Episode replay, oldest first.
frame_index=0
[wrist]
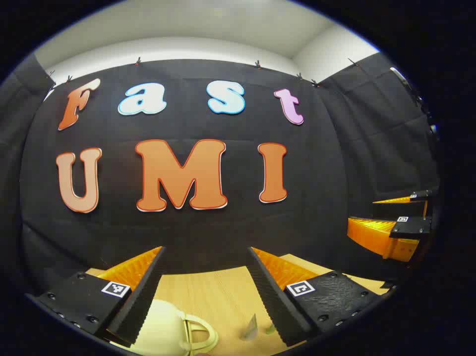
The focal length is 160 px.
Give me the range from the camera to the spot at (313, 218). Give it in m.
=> about 0.837m
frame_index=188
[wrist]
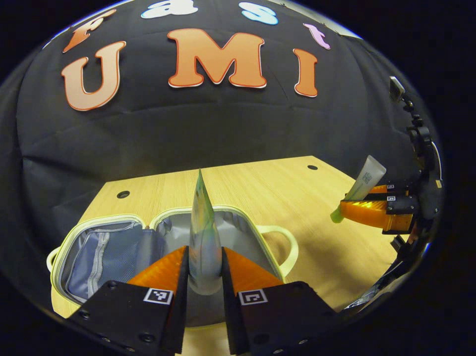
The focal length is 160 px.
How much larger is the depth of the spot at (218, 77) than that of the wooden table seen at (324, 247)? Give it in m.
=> about 0.134m
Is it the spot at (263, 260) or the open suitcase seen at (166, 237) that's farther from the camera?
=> the open suitcase seen at (166, 237)
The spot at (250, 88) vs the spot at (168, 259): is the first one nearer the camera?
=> no
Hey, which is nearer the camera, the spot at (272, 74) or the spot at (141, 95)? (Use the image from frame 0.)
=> the spot at (141, 95)
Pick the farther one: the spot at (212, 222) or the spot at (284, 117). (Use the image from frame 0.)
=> the spot at (284, 117)
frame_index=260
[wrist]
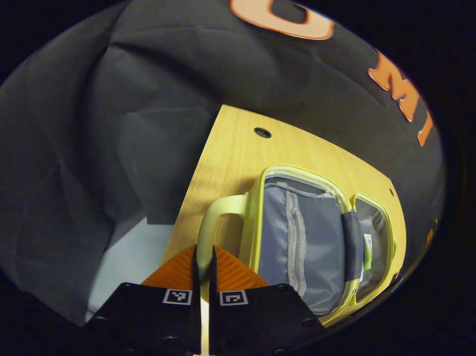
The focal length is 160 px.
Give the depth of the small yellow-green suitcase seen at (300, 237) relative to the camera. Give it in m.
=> about 0.233m
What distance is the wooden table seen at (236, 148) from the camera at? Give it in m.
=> about 0.392m
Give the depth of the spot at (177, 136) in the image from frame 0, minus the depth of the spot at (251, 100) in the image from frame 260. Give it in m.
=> 0.083m
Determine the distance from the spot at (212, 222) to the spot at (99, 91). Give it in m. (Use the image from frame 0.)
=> about 0.986m
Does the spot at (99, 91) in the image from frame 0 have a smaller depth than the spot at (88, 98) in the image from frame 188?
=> no
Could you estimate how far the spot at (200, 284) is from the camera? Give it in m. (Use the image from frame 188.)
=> about 0.097m
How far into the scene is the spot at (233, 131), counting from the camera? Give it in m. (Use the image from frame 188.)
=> about 0.637m
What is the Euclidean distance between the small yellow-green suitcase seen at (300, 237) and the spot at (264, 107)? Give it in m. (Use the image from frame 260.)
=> about 0.500m
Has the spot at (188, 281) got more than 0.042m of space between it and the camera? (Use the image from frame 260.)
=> yes
